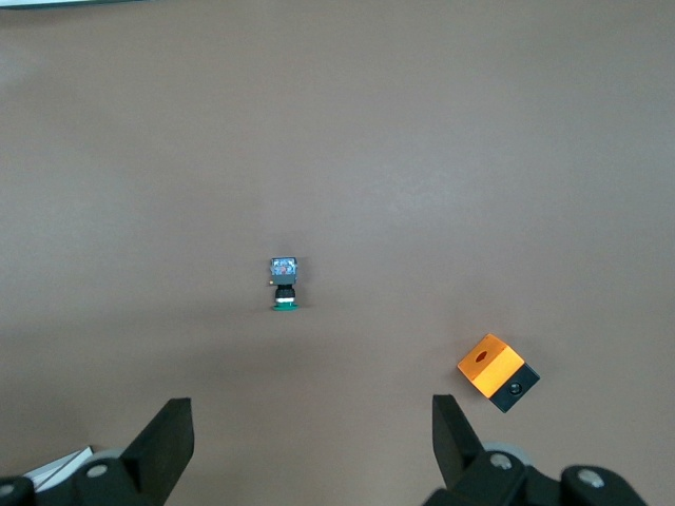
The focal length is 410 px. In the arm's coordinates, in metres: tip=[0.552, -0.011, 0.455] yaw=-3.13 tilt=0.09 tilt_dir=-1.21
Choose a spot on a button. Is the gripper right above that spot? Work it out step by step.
Button: pixel (283, 285)
Where the gripper would land: (339, 284)
Error right in the image ≈ -0.082 m
Error up in the image ≈ 0.003 m
Image right, in the arm's axes = (cos(yaw), sin(yaw)) = (cos(-3.13), sin(-3.13)) = (-1.000, -0.012)
Image up, in the arm's axes = (-sin(yaw), cos(yaw)) = (0.012, -1.000)
Move = error right × image right + error up × image up = -0.082 × (-1.000, -0.012) + 0.003 × (0.012, -1.000) = (0.082, -0.002) m
Goal = tip + move = (0.552, -0.011) + (0.082, -0.002) = (0.634, -0.013) m
Distance to move = √(0.082² + (-0.002)²) = 0.082 m
Lined up (within 0.02 m)? 0.082 ≥ 0.02, so no
